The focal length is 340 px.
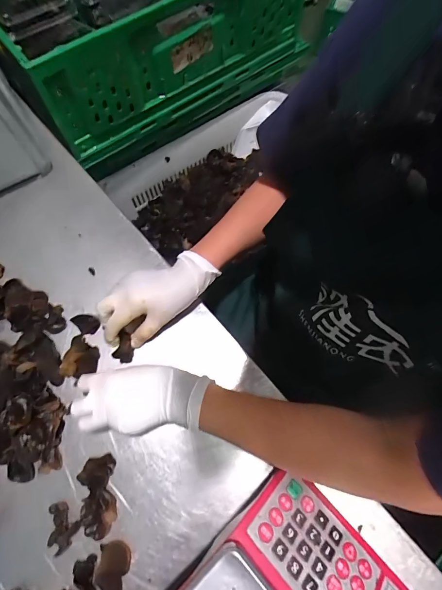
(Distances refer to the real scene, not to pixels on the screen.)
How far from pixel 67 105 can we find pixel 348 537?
0.772 meters

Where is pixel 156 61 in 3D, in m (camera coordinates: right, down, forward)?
(-0.126, -0.454, 0.653)

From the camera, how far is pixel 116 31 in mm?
572

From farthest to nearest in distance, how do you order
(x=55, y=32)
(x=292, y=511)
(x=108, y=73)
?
1. (x=55, y=32)
2. (x=108, y=73)
3. (x=292, y=511)

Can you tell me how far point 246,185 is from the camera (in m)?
0.925

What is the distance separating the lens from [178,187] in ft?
3.077

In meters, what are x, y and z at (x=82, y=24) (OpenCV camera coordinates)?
(-0.344, -0.671, 0.834)

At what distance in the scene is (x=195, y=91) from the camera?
75.8cm

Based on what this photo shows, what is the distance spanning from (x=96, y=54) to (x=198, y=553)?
0.745 meters

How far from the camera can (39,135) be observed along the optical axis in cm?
51.9

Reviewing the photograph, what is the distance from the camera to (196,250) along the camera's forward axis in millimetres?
437

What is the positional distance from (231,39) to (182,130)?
0.221 m

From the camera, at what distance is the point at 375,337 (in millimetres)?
276

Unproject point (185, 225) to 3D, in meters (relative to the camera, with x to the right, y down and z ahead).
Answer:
(-0.089, -0.175, 0.845)

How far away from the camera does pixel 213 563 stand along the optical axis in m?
0.279

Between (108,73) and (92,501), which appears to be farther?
(108,73)

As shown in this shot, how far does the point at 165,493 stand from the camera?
385 mm

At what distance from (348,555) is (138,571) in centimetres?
22.0

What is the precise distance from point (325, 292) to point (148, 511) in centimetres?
31.3

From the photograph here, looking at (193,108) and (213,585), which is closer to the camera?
(213,585)

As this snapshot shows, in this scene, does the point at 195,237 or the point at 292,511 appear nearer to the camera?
the point at 292,511

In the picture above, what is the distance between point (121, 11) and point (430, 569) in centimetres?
130.8

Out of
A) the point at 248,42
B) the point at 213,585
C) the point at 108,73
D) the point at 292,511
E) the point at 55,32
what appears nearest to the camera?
the point at 213,585
